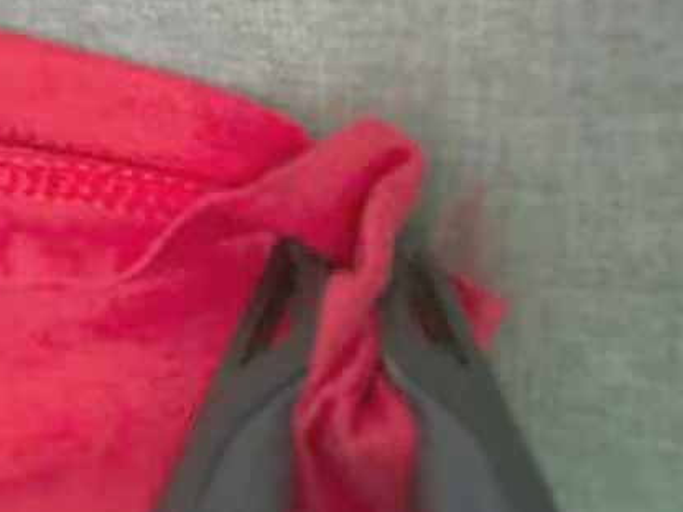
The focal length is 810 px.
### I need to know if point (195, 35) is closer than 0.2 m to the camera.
yes

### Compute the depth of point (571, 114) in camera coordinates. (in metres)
roughly 0.096 m

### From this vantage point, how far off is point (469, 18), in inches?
roughly 3.8 in

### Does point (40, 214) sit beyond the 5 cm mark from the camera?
yes

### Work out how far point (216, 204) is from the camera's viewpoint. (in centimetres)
roughly 10.1 cm

